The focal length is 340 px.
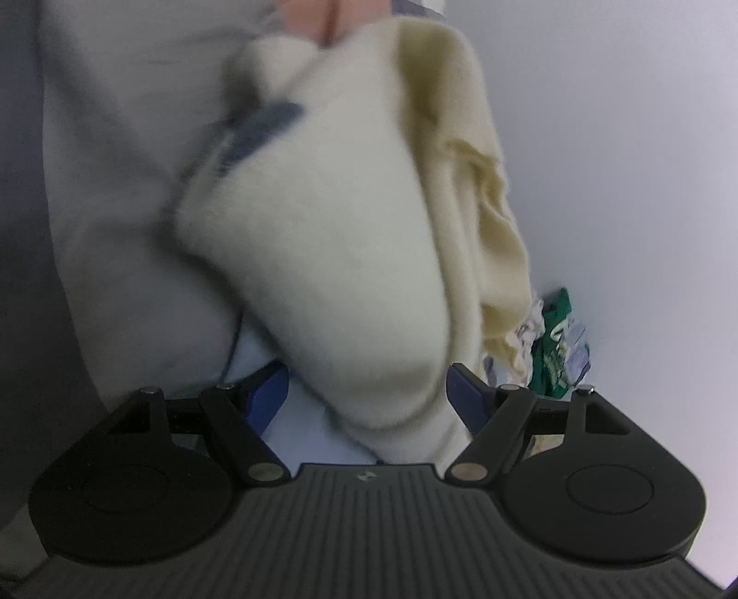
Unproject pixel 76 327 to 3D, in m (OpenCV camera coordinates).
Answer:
(-0.086, 0.008, 0.074)

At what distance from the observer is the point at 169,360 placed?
4.03 inches

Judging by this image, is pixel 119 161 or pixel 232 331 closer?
pixel 119 161

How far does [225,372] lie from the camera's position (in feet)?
0.398

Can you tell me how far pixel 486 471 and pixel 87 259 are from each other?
0.118m

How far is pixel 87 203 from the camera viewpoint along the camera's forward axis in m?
0.075

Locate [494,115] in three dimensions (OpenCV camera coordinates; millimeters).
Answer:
(421, -622, 989)

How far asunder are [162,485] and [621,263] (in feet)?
4.944

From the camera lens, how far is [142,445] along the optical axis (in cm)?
6.1

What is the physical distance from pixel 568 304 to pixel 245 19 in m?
1.454

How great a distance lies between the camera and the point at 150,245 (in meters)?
0.097

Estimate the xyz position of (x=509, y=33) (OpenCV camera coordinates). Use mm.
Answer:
(444, -844, 779)

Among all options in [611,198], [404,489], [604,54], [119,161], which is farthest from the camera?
[611,198]

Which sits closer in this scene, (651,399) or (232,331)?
(232,331)

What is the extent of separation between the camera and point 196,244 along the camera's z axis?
105mm

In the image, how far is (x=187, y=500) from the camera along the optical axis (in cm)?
4.9

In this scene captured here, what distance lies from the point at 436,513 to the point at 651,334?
69.59 inches

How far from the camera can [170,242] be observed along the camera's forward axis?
4.03 inches

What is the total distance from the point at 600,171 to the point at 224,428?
1.299 meters

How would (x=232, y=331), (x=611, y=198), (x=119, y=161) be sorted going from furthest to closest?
1. (x=611, y=198)
2. (x=232, y=331)
3. (x=119, y=161)

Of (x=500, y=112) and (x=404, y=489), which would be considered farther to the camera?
(x=500, y=112)

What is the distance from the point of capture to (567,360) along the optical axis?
126.5 cm

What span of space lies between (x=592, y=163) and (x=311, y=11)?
45.88 inches
